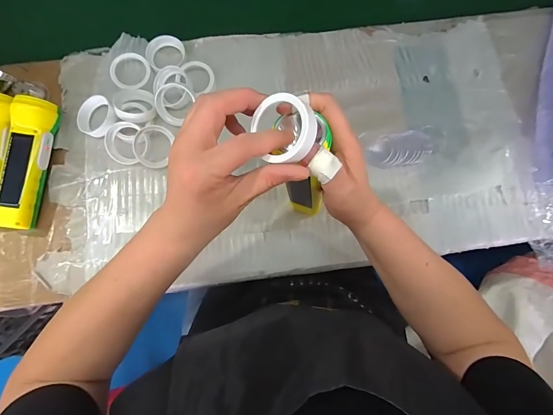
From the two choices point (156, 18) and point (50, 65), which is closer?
point (50, 65)

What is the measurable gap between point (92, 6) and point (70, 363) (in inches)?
23.54

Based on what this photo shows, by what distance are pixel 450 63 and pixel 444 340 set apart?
0.380 meters

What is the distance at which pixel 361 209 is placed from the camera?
0.936 ft

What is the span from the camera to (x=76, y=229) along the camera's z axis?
403mm

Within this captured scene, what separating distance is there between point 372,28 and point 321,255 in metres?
0.344

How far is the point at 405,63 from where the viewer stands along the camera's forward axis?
17.71 inches

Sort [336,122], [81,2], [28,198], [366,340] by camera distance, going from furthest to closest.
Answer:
[81,2]
[28,198]
[336,122]
[366,340]

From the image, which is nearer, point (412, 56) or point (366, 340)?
point (366, 340)

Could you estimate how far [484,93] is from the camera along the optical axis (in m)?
0.438

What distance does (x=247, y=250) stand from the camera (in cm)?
39.8

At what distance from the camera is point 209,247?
396mm

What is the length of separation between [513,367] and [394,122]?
1.000 feet

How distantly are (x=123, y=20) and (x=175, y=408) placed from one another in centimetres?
65.2

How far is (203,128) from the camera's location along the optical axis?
0.229 meters

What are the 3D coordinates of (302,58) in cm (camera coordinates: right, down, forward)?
(3.7, -21.3, 44.6)

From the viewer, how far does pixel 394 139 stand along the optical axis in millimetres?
418

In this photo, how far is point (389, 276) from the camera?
0.333 meters

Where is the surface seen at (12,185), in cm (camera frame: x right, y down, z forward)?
(-32.0, -2.6, 38.2)

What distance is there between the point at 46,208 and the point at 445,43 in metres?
0.602

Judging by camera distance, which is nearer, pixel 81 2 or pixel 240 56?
pixel 240 56

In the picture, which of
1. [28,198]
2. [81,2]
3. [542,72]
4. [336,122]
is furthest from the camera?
[81,2]

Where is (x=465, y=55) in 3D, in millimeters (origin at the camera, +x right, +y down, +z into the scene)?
(277, -221, 454)
